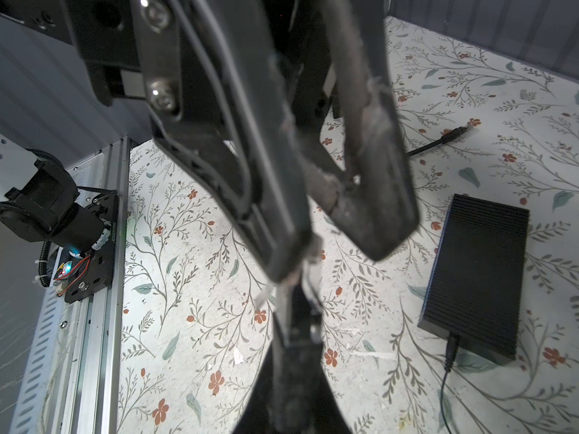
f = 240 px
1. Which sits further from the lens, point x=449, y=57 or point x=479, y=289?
point x=449, y=57
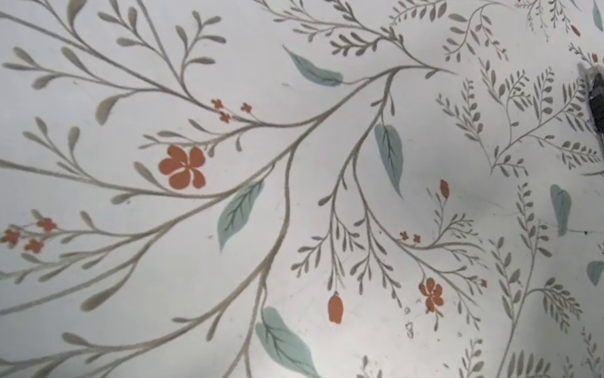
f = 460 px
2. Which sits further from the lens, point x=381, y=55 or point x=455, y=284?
point x=381, y=55
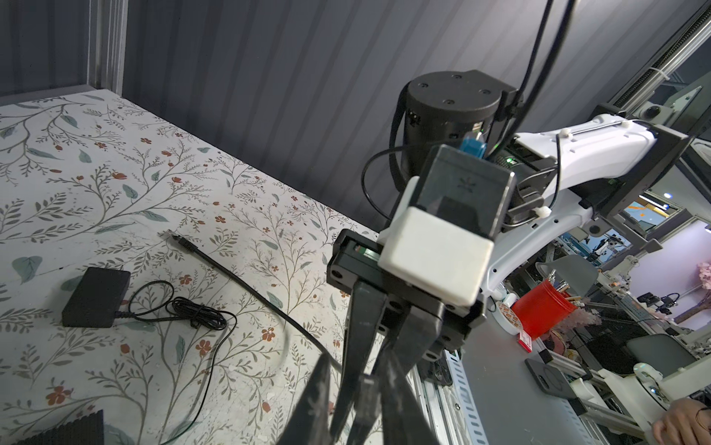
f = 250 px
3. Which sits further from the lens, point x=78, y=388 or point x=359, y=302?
point x=78, y=388
